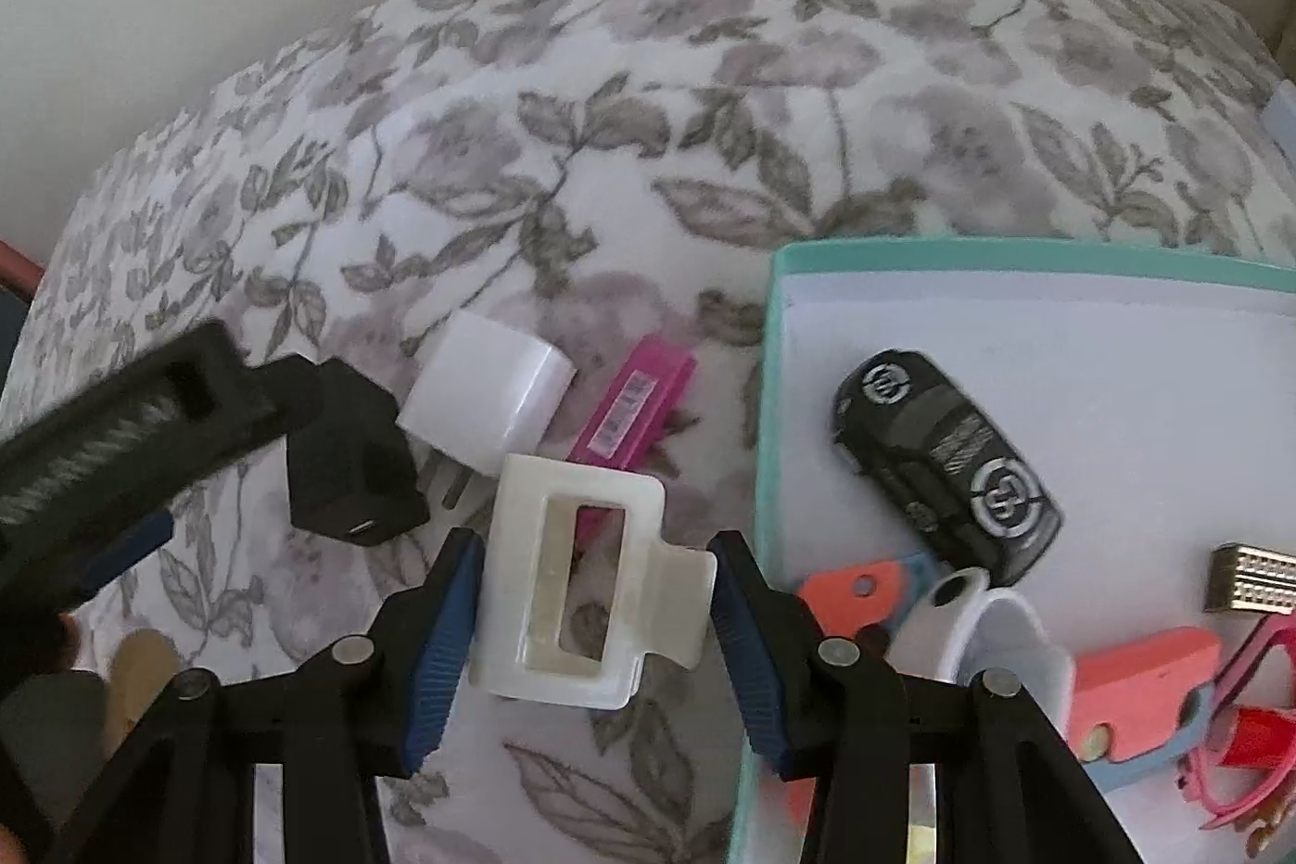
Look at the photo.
From the white charger cube located at x=487, y=388 to the black toy car located at x=946, y=467 it is 12.6 centimeters.
The breadth of the white charger cube is about 4.4 centimeters.
The teal-rimmed box located at x=774, y=388 and the pink stick located at x=635, y=412 sit about 4.3 centimeters from each other.
